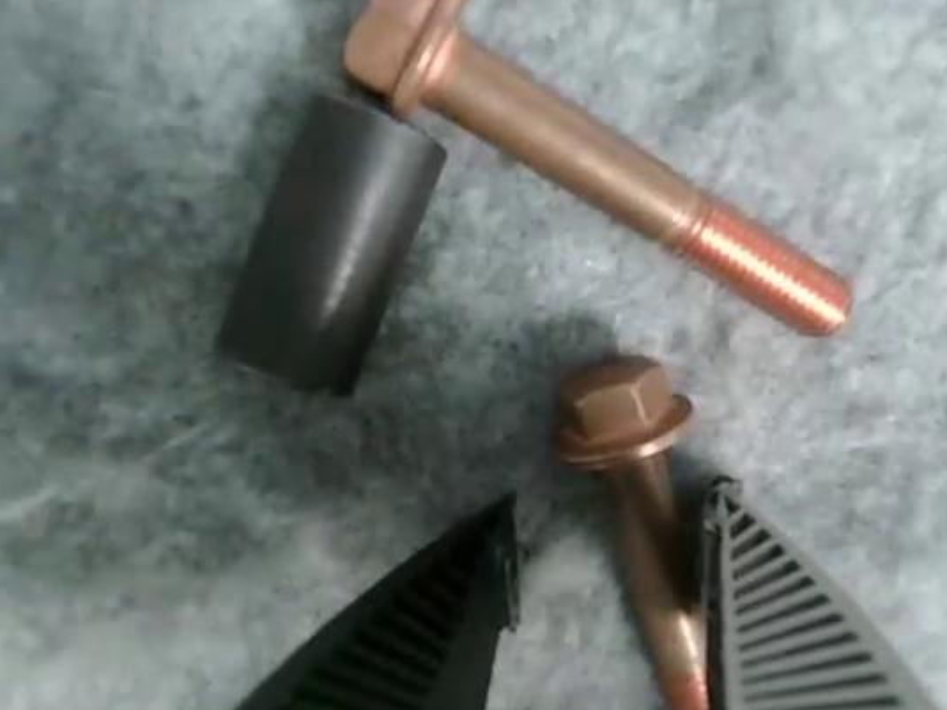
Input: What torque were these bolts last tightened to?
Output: Can't tell that from a photo; nothing in view shows their tightening history.
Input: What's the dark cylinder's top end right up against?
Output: The head of the upper bolt
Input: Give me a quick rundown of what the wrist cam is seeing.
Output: Two copper-coloured flanged hex bolts and a dark grey cylinder are lying on a mottled grey-green, fuzzy-looking surface. The gripper's two ribbed fingers come in from the bottom edge, with one of the bolts between them.
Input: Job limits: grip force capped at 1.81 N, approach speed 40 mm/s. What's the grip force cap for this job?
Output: Grip force is capped at 1.81 N.
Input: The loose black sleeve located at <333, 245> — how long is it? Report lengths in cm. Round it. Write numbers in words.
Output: Three centimetres
